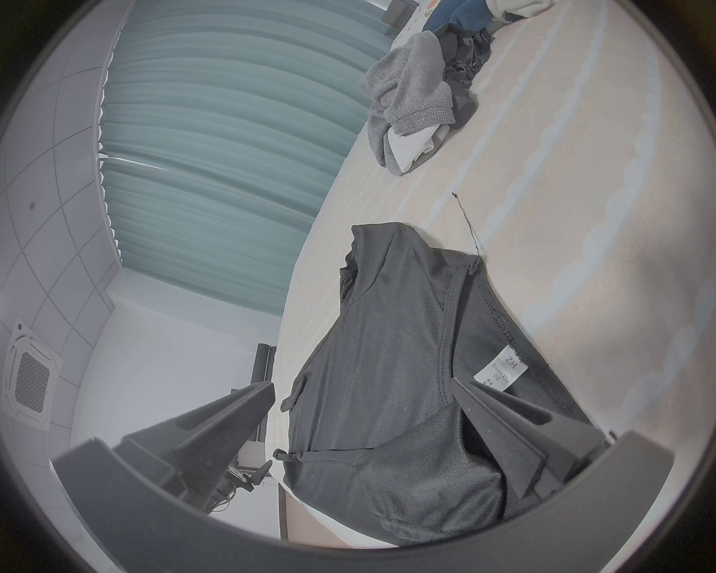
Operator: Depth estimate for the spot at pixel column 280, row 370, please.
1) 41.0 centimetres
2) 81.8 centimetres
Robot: 2
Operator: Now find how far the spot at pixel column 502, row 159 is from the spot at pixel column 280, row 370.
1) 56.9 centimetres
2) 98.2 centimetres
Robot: 2
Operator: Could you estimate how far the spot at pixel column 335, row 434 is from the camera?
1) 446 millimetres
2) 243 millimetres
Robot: 2
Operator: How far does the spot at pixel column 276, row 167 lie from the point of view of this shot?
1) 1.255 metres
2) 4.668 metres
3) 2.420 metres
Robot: 1
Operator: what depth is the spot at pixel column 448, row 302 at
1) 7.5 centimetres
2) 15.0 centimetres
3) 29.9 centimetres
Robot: 2
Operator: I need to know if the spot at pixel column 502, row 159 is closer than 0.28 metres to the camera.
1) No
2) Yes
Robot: 2
